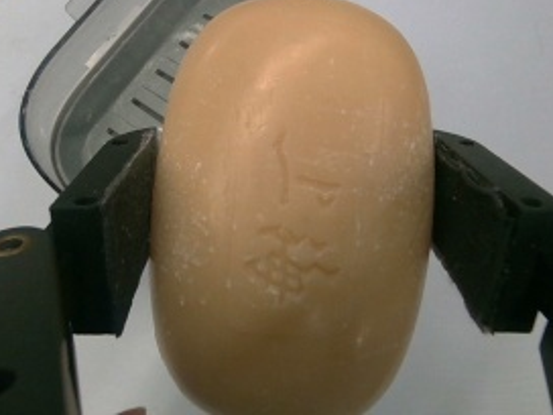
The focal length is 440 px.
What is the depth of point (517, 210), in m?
0.072
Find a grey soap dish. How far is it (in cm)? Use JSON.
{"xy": [96, 94], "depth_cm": 18.5}
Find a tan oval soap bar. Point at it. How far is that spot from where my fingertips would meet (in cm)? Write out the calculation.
Where the fingertips would meet: pixel (279, 151), depth ≈ 10.8 cm
Tan oval soap bar: pixel (293, 194), depth ≈ 7.7 cm
Ahead = object depth - fingertip depth = 7.7 - 10.8 = -3.1 cm
Right of the fingertips ≈ 0.1 cm
Down from the fingertips ≈ 0.9 cm
Distance = √(ahead² + right² + down²) = √((-3.1)² + 0.1² + 0.9²) = 3.2 cm
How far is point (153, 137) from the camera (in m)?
0.099
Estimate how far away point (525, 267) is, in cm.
7.4
